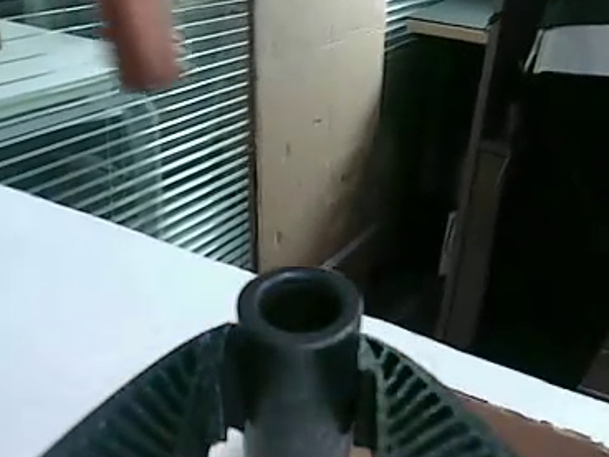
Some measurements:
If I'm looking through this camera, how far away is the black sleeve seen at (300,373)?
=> 12.0 centimeters
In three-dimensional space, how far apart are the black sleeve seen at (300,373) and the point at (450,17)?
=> 160.2 centimeters
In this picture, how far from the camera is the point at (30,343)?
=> 45.5 centimeters
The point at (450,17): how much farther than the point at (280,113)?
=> 27.7 centimeters
